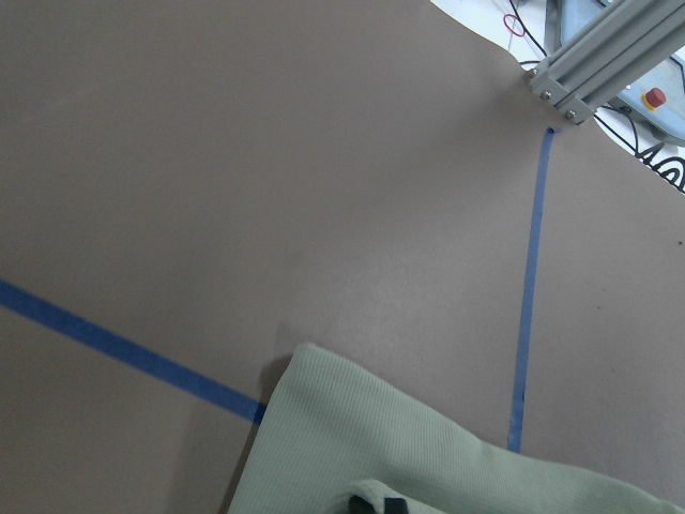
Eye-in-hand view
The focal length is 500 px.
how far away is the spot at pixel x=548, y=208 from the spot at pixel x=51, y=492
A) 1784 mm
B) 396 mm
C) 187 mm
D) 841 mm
B)
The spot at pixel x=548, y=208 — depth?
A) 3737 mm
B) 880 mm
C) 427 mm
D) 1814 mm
C)
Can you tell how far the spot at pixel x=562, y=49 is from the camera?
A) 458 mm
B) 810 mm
A)
